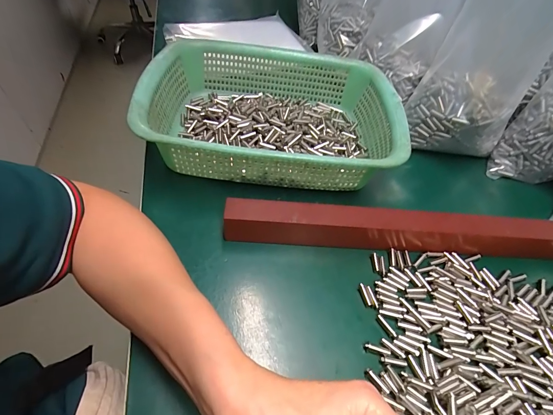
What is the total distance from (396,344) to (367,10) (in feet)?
1.698

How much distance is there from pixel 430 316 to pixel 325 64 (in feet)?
1.120

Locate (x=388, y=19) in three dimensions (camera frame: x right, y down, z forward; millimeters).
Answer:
(157, -263, 421)

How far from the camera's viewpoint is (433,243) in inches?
12.60

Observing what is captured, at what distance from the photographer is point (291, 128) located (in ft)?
1.205

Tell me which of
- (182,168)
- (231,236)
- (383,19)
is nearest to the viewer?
(231,236)

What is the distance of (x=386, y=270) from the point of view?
0.974ft

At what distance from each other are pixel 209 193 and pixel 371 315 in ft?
0.676

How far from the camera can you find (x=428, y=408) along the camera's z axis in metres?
0.222

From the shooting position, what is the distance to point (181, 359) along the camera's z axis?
0.180 metres

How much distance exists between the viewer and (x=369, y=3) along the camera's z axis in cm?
50.1

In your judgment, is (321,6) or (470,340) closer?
(470,340)

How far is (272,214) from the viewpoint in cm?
28.1

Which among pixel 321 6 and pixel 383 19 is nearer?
pixel 383 19

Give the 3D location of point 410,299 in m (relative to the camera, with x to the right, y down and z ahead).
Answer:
(0.125, 0.086, 0.280)

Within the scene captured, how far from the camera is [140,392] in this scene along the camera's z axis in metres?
0.214

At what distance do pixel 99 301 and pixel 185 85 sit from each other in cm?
30.4

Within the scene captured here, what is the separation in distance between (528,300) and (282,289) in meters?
0.238

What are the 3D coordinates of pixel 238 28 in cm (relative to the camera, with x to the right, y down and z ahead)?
(-7.0, -33.2, 55.9)

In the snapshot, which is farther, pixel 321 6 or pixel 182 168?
pixel 321 6

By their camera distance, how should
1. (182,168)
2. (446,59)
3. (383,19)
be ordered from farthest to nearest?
(383,19)
(446,59)
(182,168)

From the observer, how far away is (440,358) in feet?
0.813

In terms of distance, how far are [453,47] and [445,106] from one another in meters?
0.076
